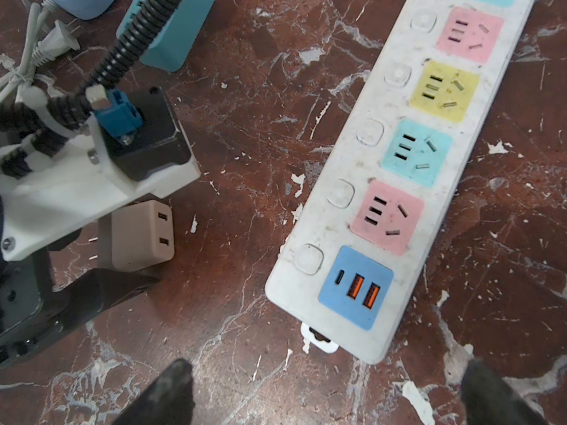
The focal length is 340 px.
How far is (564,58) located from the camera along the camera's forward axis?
20.8cm

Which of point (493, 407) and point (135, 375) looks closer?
point (493, 407)

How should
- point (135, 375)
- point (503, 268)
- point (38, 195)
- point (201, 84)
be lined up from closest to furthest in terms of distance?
point (38, 195)
point (503, 268)
point (135, 375)
point (201, 84)

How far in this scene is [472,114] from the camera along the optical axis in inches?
7.57

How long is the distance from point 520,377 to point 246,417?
0.167 metres

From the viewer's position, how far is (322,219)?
210 mm

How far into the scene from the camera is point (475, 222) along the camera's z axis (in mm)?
209

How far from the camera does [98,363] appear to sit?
0.907 feet

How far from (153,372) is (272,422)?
0.092 meters

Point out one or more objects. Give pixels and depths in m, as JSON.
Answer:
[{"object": "strip", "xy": [443, 91], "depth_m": 0.201}]

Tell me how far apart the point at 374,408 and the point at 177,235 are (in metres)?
0.178

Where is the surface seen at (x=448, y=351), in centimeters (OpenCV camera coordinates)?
(10.0, 7.8, 20.1)

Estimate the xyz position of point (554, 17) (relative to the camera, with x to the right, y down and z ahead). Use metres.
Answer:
(0.196, -0.132, 0.214)

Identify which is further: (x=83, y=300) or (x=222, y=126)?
(x=222, y=126)

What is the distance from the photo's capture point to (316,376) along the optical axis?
0.224 m

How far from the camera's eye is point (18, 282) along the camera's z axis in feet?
0.587

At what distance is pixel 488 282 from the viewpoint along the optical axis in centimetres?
20.1

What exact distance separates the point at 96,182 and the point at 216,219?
0.103m
